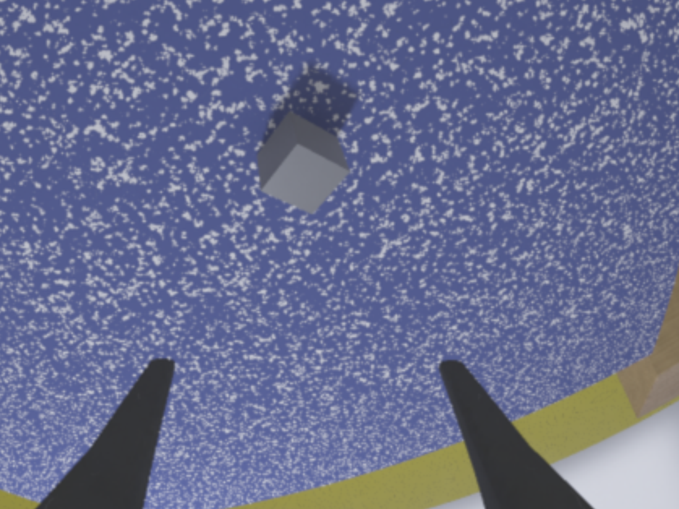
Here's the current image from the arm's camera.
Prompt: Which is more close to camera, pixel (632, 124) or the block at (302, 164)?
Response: block at (302, 164)

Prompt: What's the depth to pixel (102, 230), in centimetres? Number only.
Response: 22.8

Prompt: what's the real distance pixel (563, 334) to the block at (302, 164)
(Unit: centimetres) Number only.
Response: 34.2

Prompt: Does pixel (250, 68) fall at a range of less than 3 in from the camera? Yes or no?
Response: no

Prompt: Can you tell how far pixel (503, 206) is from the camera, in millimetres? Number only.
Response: 273

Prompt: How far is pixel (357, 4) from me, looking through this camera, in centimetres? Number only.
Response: 17.2

